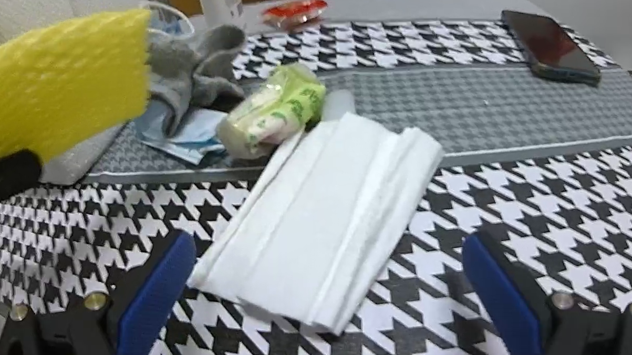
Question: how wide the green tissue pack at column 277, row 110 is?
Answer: 4 centimeters

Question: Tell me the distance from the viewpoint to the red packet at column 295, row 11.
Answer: 36 centimeters

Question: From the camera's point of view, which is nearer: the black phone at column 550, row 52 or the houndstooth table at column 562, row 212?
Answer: The houndstooth table

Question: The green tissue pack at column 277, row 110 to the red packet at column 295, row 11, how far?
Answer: 22 centimeters

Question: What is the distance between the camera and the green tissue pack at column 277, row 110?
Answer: 18 centimeters

